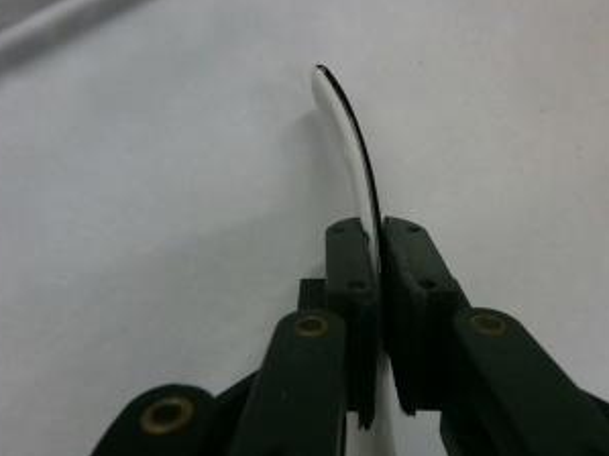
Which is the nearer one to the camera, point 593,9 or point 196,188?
point 196,188

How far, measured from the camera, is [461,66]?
0.440 ft

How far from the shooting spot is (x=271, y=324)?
117 mm

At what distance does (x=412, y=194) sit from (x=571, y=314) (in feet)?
0.200

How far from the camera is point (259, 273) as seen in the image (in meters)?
0.118

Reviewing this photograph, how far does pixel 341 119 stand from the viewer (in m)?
0.124

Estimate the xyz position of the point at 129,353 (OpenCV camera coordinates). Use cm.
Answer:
(-4.3, 3.1, 11.1)

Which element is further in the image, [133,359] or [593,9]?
[593,9]

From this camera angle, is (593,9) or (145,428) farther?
(593,9)

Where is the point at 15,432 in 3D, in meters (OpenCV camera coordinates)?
(-0.066, 0.047, 0.106)

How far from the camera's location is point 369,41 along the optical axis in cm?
13.1

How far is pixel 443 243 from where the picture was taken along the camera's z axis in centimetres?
12.5

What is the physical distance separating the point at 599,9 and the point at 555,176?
2.54 inches

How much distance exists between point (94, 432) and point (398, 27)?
137 millimetres

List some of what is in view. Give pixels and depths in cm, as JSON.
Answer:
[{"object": "white spoon", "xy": [353, 153], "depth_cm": 12.1}]

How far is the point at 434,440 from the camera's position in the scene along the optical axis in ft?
0.352

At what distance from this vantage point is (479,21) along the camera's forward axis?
0.449ft
